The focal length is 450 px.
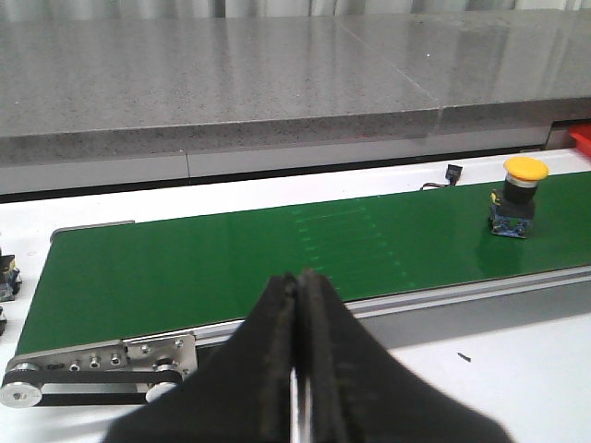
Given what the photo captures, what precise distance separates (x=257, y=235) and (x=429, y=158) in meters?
0.395

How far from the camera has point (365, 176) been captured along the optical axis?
68.5 centimetres

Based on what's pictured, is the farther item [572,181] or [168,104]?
[168,104]

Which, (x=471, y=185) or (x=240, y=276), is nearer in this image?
(x=240, y=276)

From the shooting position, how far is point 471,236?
0.453 m

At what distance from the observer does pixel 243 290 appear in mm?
389

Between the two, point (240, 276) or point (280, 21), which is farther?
point (280, 21)

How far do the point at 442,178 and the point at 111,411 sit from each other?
526 millimetres

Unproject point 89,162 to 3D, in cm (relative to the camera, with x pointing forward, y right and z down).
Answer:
(60.9, -27.7, -5.1)

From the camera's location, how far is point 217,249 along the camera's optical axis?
433mm

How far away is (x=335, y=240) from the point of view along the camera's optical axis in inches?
17.61

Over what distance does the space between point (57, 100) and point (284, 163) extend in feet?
1.113

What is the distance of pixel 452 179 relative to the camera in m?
0.670

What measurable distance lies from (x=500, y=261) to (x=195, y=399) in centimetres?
41.2

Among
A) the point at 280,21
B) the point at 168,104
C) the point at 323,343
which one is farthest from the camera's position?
the point at 280,21

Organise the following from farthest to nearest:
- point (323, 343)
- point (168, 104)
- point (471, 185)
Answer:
1. point (168, 104)
2. point (471, 185)
3. point (323, 343)

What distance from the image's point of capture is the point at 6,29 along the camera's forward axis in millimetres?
970

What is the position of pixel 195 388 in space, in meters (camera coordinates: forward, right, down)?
(0.067, -0.015, 0.028)

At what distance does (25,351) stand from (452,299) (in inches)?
13.51

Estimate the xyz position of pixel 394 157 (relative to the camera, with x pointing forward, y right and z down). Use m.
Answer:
(0.718, 0.156, -0.069)

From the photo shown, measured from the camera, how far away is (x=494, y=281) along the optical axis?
405 millimetres

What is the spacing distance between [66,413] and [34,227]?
28.0 centimetres

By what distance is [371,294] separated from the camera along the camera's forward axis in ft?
1.265
